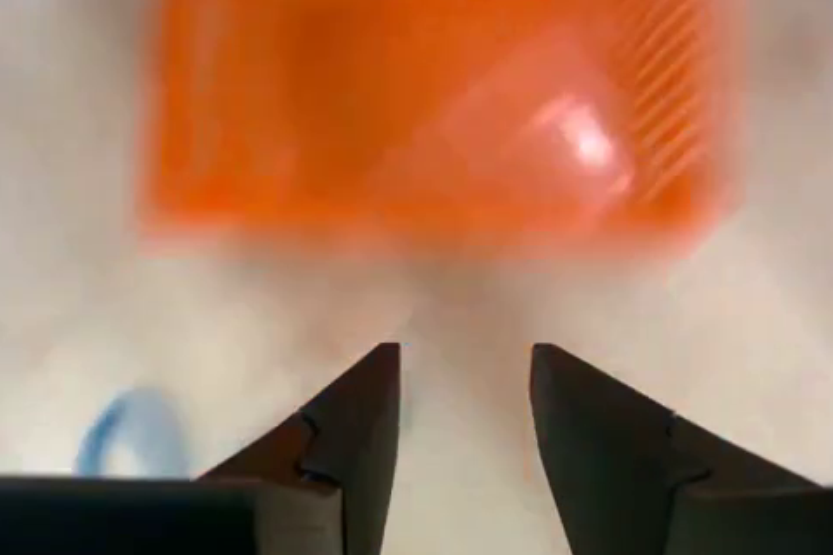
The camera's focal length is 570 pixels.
Q1. How far forward is the bin located at [430, 101], measured from the fingertips along where the gripper points in inches? Roughly is fine.
A1. About 5 inches.

